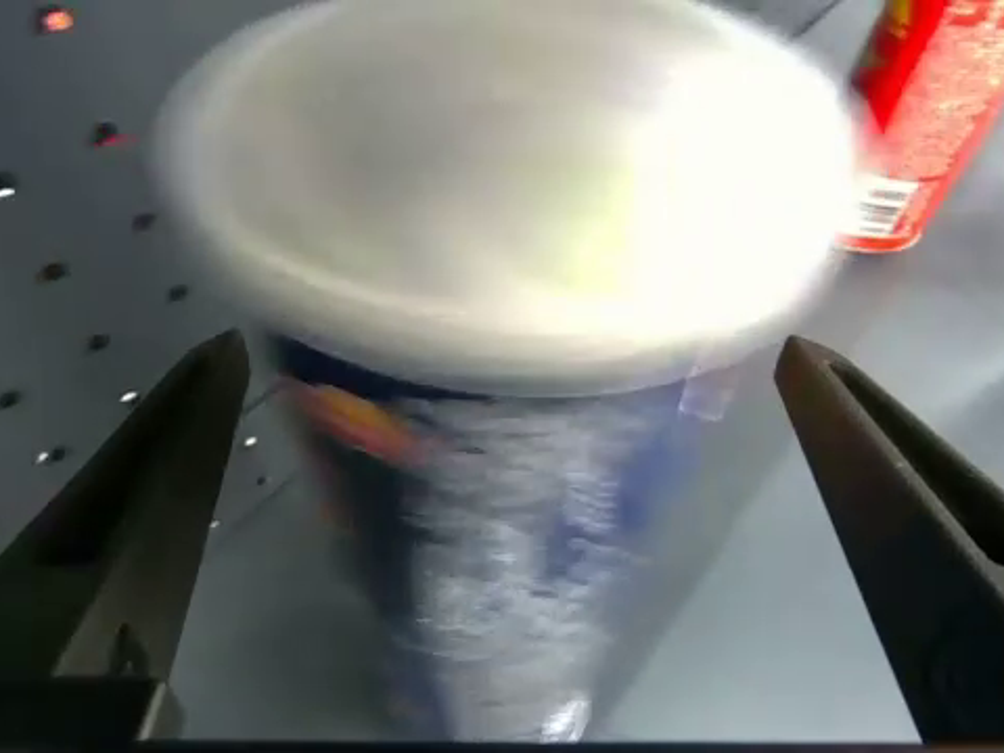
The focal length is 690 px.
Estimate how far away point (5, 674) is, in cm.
6.7
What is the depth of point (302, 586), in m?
0.264
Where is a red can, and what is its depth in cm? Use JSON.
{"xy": [952, 51], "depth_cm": 29.0}
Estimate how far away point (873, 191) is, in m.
0.341
